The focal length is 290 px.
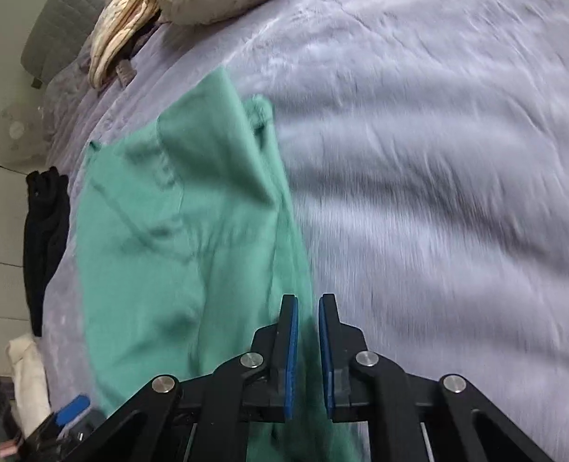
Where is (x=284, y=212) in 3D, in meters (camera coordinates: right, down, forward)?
(0.000, -0.010, 0.159)

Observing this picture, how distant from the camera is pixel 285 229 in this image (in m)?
0.16

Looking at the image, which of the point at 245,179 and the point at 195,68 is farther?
the point at 195,68

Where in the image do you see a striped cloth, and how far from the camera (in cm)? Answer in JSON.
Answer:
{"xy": [126, 25], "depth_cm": 44.8}

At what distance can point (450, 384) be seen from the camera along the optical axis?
60 millimetres

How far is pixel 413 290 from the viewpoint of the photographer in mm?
122

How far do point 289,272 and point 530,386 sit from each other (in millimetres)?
135

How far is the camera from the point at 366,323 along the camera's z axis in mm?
131

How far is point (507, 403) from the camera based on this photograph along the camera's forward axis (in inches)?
3.20

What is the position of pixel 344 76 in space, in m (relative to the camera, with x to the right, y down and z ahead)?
(0.036, -0.098, 0.162)

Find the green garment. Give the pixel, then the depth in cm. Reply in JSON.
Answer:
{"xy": [182, 240], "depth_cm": 18.5}

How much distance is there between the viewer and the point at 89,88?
0.71 metres

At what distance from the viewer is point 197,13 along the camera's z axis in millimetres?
270

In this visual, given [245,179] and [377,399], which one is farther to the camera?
[245,179]

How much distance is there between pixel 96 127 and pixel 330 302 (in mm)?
630

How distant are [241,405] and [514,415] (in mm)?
119

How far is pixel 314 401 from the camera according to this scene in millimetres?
127

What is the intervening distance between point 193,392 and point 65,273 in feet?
1.85
